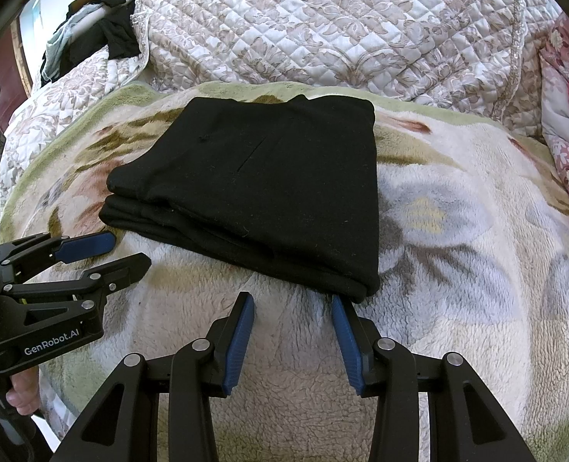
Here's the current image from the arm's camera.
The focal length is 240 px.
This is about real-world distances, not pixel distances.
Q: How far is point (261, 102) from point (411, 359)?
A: About 34.0 cm.
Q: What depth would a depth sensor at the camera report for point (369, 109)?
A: About 19.7 cm.
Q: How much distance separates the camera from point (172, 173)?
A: About 15.3 cm.
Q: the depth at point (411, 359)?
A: About 6.2 cm.
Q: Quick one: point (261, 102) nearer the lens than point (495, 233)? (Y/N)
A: N.
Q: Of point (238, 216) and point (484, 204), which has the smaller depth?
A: Point (238, 216).
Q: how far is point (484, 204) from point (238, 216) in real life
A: About 19.6 cm.
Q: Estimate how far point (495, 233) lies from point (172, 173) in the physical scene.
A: About 24.9 cm.
